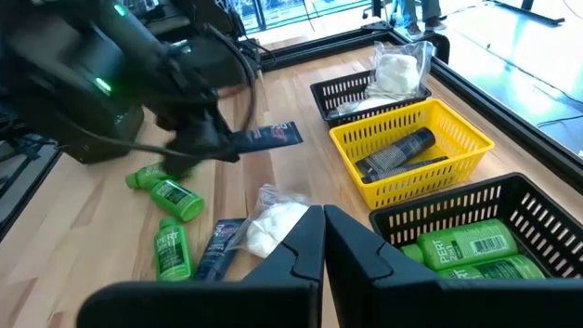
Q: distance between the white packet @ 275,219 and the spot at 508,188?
~9.2 inches
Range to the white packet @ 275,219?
~12.9 inches
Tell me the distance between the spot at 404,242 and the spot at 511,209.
~4.4 inches
